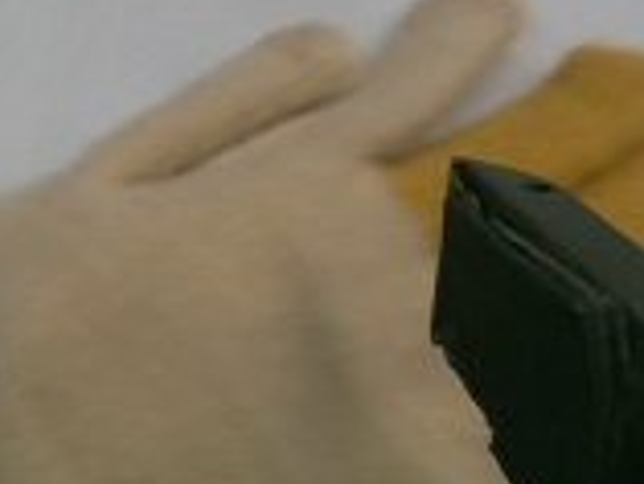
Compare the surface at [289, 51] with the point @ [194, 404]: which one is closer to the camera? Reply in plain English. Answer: The point @ [194, 404] is in front.
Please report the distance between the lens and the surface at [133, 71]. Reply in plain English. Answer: About 179 mm.
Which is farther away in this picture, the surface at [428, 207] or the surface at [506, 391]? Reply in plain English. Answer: That's the surface at [428, 207].
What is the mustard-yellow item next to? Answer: It is next to the beige, soft-looking item.
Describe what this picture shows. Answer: A blurry close-up shows a beige, soft-looking item with two finger-like parts, which looks like a glove, filling much of the view. A mustard-yellow item sits beside it against a pale grey background. A dark, worn-looking gripper finger reaches in from the right.
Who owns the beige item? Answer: I can't tell from the photo.
